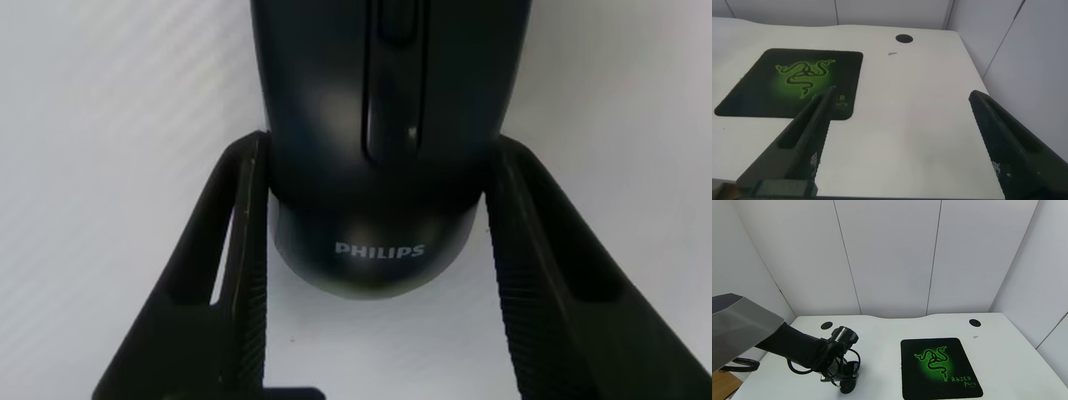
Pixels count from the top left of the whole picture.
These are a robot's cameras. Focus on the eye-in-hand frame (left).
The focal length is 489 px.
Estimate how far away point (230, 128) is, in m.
0.134
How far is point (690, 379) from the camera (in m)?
0.066
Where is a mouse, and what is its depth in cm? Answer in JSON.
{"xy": [388, 35], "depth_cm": 9.2}
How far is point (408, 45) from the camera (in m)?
0.092
